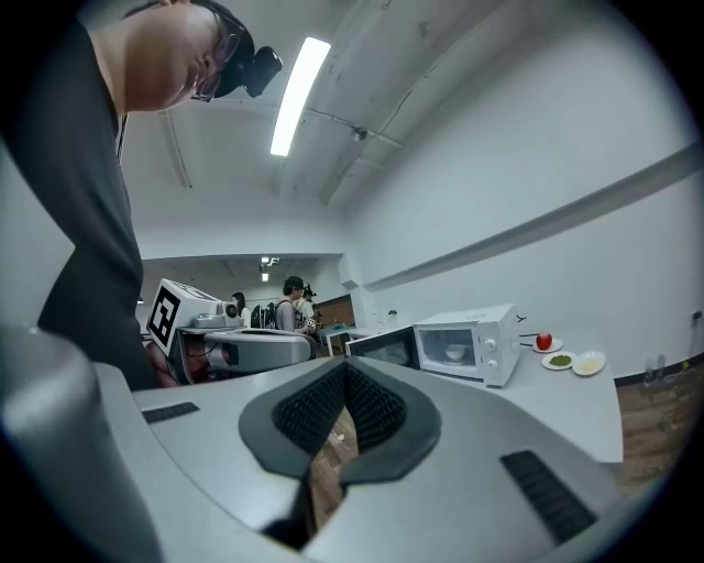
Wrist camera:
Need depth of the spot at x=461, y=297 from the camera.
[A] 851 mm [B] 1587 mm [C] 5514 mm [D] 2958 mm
B
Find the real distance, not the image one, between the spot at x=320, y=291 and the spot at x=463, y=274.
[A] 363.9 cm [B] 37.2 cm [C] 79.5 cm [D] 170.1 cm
A
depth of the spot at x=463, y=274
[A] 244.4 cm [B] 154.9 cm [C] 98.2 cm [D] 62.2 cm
B
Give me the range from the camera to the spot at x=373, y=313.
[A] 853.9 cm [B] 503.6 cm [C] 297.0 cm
C
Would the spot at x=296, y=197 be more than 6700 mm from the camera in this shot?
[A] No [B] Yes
A
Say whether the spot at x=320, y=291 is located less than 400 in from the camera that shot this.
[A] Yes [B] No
A
